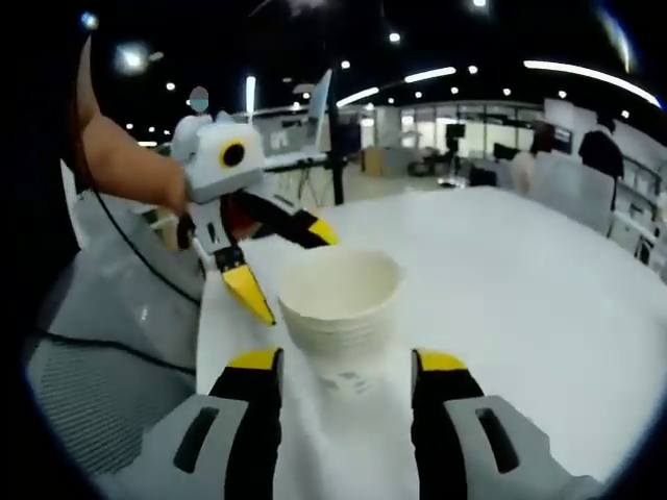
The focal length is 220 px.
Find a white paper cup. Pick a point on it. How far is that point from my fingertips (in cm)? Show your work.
Where the fingertips would meet: at (362, 344), depth ≈ 12.8 cm
White paper cup: at (344, 358), depth ≈ 10.8 cm
Forward = object depth - fingertip depth = 10.8 - 12.8 = -2.0 cm
Right of the fingertips ≈ -1.1 cm
Down from the fingertips ≈ 0.0 cm
Distance = √(forward² + right² + down²) = √((-2.0)² + (-1.1)² + 0.0²) = 2.3 cm
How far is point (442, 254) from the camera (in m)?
0.362
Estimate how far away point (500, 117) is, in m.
3.724
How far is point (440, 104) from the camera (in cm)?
460.6
